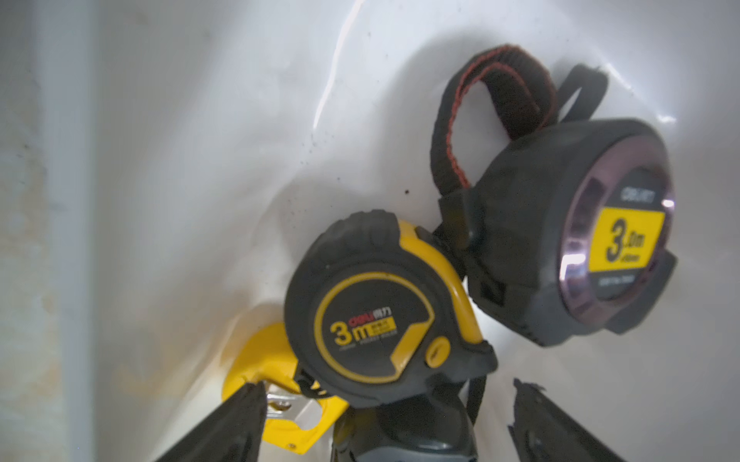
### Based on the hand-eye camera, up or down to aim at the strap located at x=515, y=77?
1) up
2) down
1)

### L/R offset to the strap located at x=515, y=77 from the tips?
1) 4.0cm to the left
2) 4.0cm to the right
2)

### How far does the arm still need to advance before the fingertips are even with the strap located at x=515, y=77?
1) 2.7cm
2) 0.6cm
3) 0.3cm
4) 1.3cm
1)

